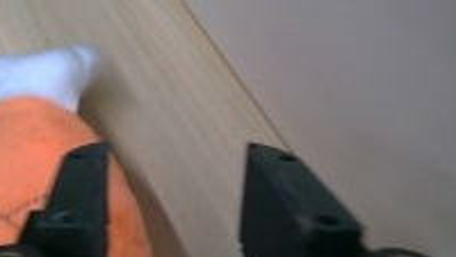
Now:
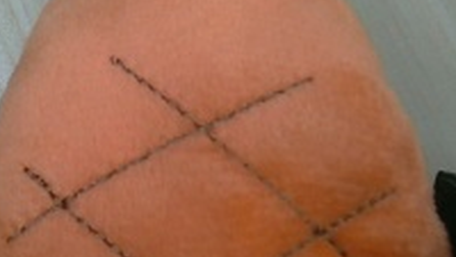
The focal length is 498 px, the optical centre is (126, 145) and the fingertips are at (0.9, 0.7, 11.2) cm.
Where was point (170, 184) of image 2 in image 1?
out of view
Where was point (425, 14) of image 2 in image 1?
[188, 140]
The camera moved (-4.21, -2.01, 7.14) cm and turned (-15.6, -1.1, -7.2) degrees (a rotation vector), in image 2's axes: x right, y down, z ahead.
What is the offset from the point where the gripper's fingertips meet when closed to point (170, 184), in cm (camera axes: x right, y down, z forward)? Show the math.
Match in image 1: out of view, so can't triangulate
Estimated depth ≈ 6.9 cm
Right of the camera = (x − centre x) × depth ÷ focal length = (170 − 126) × 6.9 ÷ 498 = 0.6 cm
Down from the camera = (y − centre y) × depth ÷ focal length = (184 − 145) × 6.9 ÷ 498 = 0.5 cm
From the fingertips = (right, down, depth) − fingertips = (0.6, 0.5, 6.9) − (0.9, 0.7, 11.2) = (-0.3, -0.2, -4.3) cm
Between the fingers? maybe
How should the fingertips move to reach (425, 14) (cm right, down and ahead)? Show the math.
Match in image 1: (188, 140)
Lens distortion: small
Corrected for the turn = (188, 140) rotated by (15.6, 1.1, 7.2) degrees = (209, 10)
Shift in x = 209 − 425 = -216 px
Pixels from centre = 209 − 126 = 83 px
Depth = (focal length × move right − pixels from centre × move ahead) ÷ shift = (498 × (-4.21) − 83 × 7.14) ÷ (-216) = (-2096.58 − 592.62) ÷ (-216) = -2689.2 ÷ (-216) = 12.4 cm
Right of the camera = (x − centre x) × depth ÷ focal length = (425 − 126) × 12.4 ÷ 498 = 7.4 cm
Down from the camera = (y − centre y) × depth ÷ focal length = (14 − 145) × 12.4 ÷ 498 = -3.3 cm
From the fingertips = (right, down, depth) − fingertips = (7.4, -3.3, 12.4) − (0.9, 0.7, 11.2) = (6.5, -4.0, 1.2) cm
Between the fingers? no
